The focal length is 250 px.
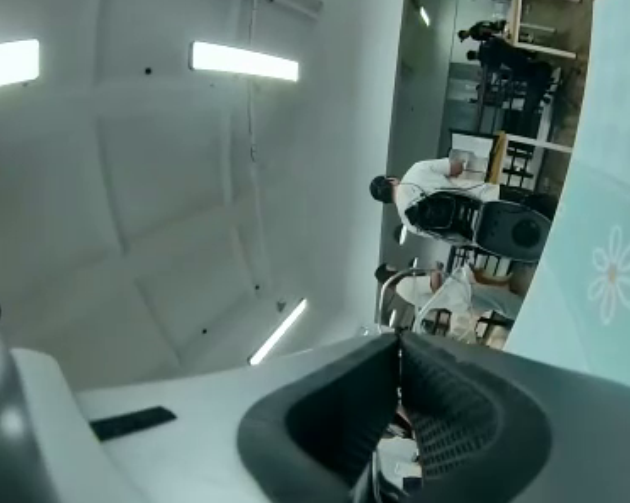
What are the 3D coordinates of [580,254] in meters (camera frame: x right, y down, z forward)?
(0.509, 0.029, 0.331)

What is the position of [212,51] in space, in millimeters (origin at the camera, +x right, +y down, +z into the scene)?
(-815, -1330, 1518)

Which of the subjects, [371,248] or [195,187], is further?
[371,248]

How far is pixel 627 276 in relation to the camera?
188 mm

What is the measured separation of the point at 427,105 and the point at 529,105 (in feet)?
12.14

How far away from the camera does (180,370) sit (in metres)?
3.21

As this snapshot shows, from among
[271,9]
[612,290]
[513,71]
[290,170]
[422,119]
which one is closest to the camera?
[612,290]

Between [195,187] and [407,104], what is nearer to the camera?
[195,187]

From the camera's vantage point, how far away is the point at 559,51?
1.20 m

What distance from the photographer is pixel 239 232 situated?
3572 millimetres

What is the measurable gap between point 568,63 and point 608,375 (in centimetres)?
305.9

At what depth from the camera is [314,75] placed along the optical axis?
318.0 centimetres

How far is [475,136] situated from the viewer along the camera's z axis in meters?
1.66

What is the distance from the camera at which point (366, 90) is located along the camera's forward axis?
2946mm

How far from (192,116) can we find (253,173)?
3.029 ft

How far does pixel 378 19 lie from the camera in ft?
7.90

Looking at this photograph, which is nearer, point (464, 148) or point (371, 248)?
point (464, 148)

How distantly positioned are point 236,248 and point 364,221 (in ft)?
6.18

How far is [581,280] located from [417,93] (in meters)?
6.08

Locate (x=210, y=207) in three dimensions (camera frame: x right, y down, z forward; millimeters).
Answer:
(-1247, -489, 3093)

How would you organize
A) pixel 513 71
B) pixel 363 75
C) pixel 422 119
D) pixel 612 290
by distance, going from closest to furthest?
pixel 612 290 → pixel 513 71 → pixel 363 75 → pixel 422 119

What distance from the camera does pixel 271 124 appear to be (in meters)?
3.24

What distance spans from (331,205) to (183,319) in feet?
8.41
